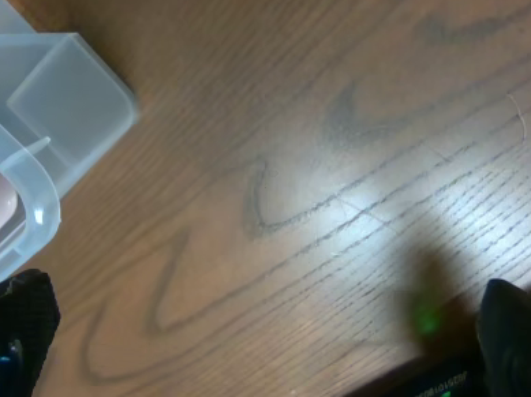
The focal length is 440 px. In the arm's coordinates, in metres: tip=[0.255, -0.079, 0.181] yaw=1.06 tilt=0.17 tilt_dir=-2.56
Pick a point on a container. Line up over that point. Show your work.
Container: pixel (26, 94)
Where the gripper would land: (308, 99)
Error right in the picture ≈ -0.193 m
Error up in the picture ≈ -0.003 m
Picture right, in the arm's axes = (cos(yaw), sin(yaw)) = (cos(1.06), sin(1.06)) = (0.489, 0.872)
Picture up, in the arm's axes = (-sin(yaw), cos(yaw)) = (-0.872, 0.489)
Move = error right · picture right + error up · picture up = -0.193 · (0.489, 0.872) + (-0.003) · (-0.872, 0.489) = (-0.092, -0.170) m
New position = tip + move = (0.255, -0.079) + (-0.092, -0.170) = (0.163, -0.249) m
Distance to move = √((-0.092)² + (-0.170)²) = 0.193 m
Lined up before moving (within 0.02 m)? 0.193 ≥ 0.02, so no
